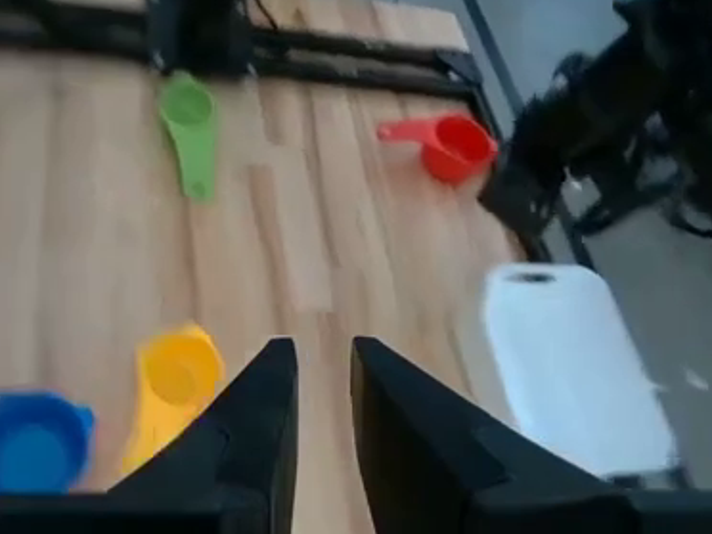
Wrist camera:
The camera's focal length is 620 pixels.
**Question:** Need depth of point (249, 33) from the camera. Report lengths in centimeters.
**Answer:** Depth: 72.7 cm.

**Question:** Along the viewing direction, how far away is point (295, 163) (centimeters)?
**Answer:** It's about 68.6 cm away.

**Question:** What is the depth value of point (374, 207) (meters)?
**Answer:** Somewhere near 0.697 m.

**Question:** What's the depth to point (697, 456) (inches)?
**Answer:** Roughly 71.9 in.

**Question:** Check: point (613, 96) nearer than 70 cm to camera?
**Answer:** Yes.

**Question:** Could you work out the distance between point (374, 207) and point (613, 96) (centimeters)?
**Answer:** Roughly 30.8 cm in a straight line.

